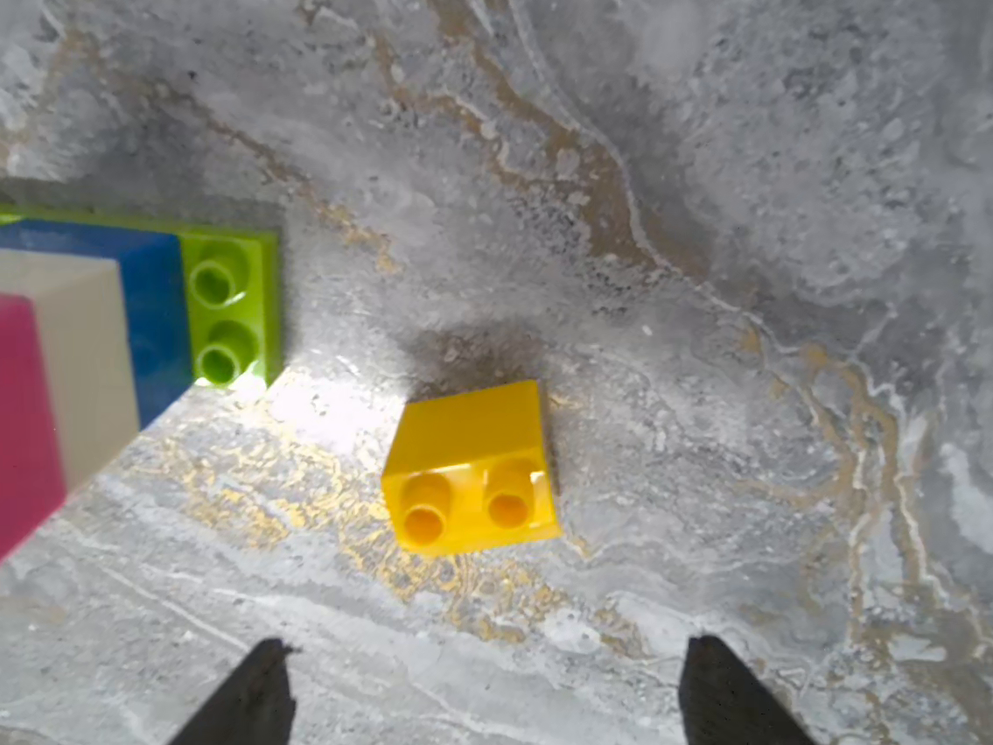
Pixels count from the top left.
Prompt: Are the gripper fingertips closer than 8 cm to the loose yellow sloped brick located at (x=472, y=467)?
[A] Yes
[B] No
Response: [A]

